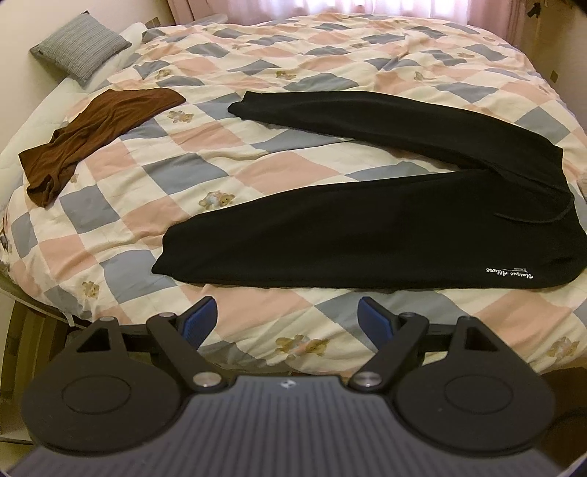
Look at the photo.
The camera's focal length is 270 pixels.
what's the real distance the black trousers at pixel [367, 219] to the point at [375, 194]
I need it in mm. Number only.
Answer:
52
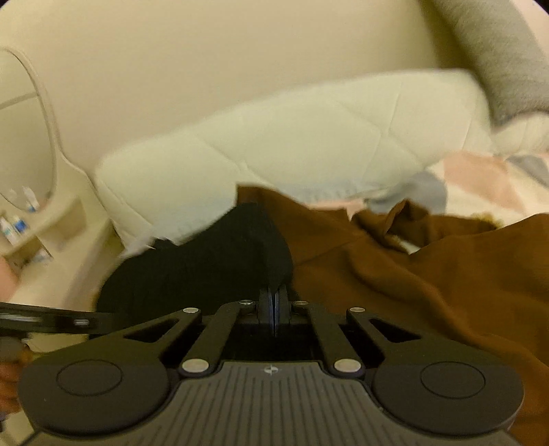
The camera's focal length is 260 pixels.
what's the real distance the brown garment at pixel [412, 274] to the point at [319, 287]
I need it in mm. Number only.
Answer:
74
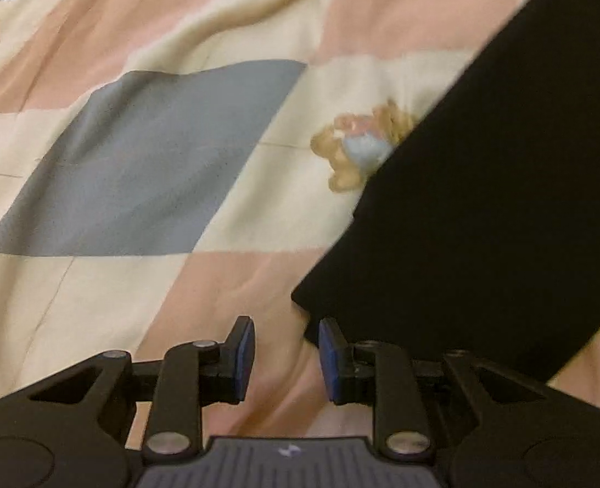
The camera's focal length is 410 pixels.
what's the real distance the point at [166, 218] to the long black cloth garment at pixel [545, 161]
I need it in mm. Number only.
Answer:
212
